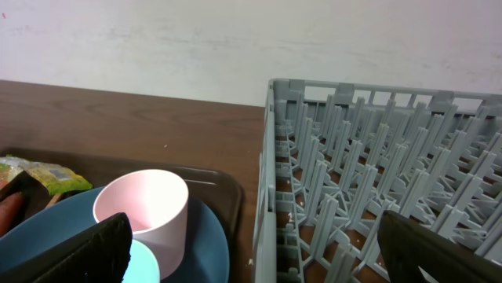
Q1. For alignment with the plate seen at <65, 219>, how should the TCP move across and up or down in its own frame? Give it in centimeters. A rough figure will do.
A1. Left 18 centimetres; down 10 centimetres.

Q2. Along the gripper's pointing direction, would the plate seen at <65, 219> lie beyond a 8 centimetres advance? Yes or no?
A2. Yes.

